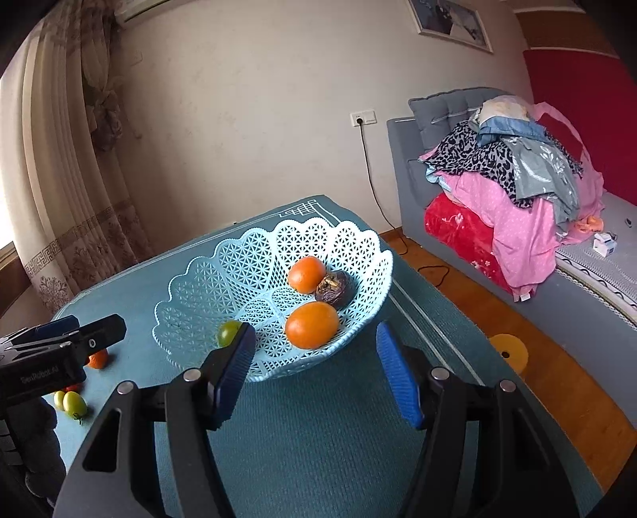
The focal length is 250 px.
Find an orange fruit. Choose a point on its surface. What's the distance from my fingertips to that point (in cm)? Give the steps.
Where the fingertips would meet: at (318, 331), depth: about 12.9 cm
Orange fruit: at (310, 326), depth: about 17.8 cm
Forward = object depth - fingertip depth = 17.8 - 12.9 = 4.9 cm
Right of the fingertips: about -0.5 cm
Down from the fingertips: about 1.0 cm
Distance = sqrt(forward^2 + right^2 + down^2) = sqrt(4.9^2 + (-0.5)^2 + 1.0^2) = 5.0 cm
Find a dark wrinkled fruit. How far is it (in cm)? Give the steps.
Location: (337, 290)
Edges: (320, 282), (354, 295)
Span in the image = sqrt((354 - 320)^2 + (295 - 282)^2) = 36 px
True span: about 3.2 cm
Distance = focal length * true span / span in the image = 250 * 3.2 / 36 = 22.2 cm
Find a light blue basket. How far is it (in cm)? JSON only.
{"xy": [242, 283], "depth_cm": 28.0}
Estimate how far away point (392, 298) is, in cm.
22.9
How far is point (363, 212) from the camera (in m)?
1.66
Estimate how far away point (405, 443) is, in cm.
11.4
